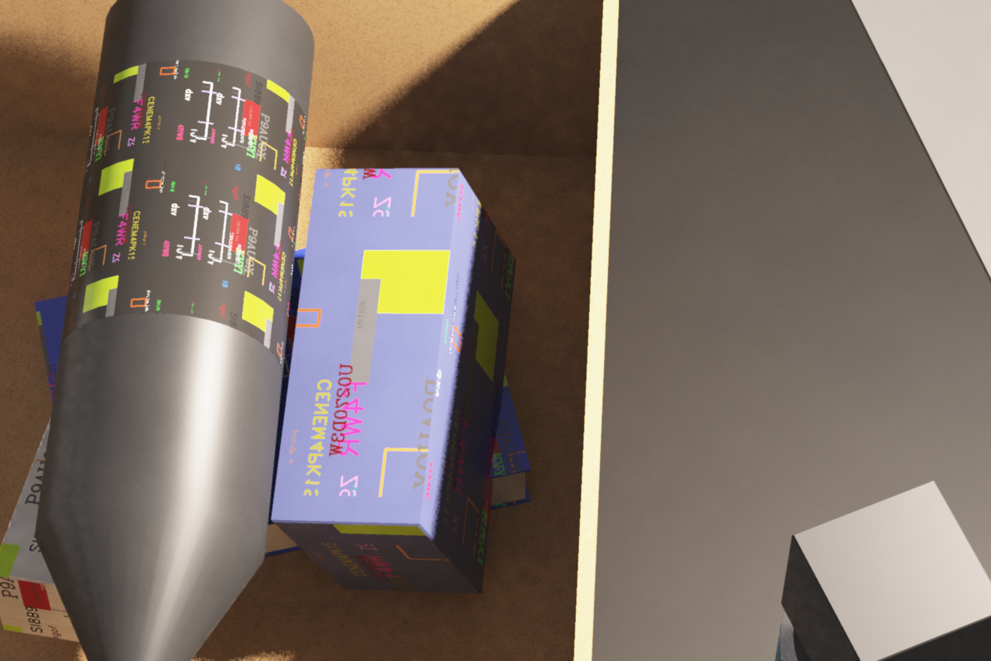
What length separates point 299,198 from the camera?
122.6 cm

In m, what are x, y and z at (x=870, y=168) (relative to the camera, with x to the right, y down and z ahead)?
(0.171, -0.074, 1.376)

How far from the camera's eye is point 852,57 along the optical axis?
4.619 ft

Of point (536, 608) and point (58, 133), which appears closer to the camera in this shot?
point (536, 608)

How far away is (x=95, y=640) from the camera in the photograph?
112.0 cm

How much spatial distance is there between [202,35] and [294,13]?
4.7 centimetres

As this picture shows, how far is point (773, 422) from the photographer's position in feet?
4.289

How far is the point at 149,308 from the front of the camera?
3.781ft

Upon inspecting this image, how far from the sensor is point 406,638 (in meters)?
1.253

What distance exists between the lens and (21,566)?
119.1 centimetres

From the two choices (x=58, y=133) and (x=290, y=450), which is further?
(x=58, y=133)

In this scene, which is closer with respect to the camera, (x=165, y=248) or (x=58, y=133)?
(x=165, y=248)

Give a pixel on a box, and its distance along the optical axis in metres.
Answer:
(396,381), 1.183 metres

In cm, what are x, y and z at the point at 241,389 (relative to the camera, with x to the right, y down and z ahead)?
(-9.7, 2.3, 115.2)

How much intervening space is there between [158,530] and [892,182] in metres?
0.423

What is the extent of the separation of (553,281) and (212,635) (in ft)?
0.737

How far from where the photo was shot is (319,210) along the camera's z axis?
1218mm

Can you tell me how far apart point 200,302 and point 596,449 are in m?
0.167
